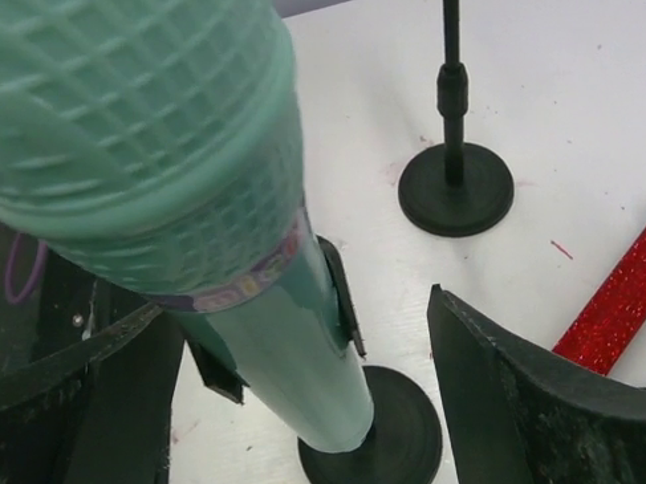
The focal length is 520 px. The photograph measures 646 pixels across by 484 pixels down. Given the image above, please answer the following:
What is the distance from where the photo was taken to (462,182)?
49.7 cm

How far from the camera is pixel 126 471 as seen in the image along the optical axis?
0.347ft

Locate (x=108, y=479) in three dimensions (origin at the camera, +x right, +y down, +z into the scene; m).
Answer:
(-0.040, 0.044, 0.097)

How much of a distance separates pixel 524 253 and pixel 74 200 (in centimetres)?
44.0

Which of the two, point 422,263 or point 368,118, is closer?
point 422,263

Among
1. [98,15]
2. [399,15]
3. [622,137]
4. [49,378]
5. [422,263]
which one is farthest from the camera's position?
[399,15]

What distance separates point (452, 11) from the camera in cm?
34.8

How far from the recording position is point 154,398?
0.401 ft

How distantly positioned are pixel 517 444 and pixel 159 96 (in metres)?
0.076

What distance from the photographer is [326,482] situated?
15.19 inches

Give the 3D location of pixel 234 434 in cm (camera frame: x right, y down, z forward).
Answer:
(-7.3, 15.7, 42.7)

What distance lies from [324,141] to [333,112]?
47 mm

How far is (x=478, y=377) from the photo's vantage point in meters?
0.104

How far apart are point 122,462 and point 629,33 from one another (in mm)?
682

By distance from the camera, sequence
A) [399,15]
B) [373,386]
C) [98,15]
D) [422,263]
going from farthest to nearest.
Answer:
[399,15] > [422,263] > [373,386] > [98,15]

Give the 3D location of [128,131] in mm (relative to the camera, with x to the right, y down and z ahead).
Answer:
(-28, -16, 73)

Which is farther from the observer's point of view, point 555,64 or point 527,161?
point 555,64

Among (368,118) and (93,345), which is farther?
(368,118)

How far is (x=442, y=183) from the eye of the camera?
19.77 inches

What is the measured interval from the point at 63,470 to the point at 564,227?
46.7cm

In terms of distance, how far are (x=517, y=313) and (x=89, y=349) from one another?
1.288 ft

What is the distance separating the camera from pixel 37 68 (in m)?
0.064

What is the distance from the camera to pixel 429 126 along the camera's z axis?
22.39 inches
